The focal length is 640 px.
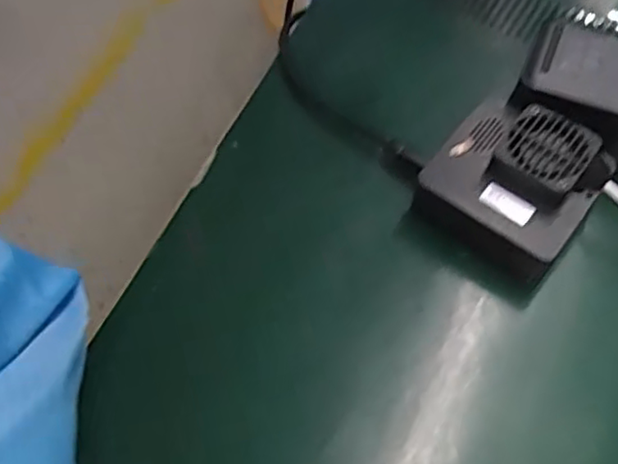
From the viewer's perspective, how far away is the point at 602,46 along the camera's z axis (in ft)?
1.109

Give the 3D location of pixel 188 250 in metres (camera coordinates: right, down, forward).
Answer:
(-0.063, 0.010, 0.339)

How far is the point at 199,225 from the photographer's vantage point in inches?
13.62

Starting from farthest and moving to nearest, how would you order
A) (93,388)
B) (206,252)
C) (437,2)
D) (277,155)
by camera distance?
(437,2)
(277,155)
(206,252)
(93,388)

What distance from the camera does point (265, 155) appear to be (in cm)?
37.5

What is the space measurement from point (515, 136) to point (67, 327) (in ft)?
0.740

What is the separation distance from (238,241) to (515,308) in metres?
0.147

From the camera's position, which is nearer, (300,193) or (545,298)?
(545,298)

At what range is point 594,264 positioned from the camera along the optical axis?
0.328 metres

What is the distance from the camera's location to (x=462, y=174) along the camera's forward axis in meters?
0.320

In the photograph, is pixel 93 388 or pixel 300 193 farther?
pixel 300 193

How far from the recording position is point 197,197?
1.162ft

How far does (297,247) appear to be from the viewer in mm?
350

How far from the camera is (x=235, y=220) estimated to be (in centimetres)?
34.6

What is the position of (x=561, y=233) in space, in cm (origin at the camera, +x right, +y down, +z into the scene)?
(11.8, 0.1, 30.1)

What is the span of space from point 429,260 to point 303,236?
0.069m

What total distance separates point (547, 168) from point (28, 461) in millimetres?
257

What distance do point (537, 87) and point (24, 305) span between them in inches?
10.36

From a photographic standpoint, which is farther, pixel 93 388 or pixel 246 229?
pixel 246 229

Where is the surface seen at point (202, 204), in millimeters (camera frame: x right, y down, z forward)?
(-58, -15, 352)

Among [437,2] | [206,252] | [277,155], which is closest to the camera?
[206,252]

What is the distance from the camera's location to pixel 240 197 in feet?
1.157

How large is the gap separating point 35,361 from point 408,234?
19.0cm
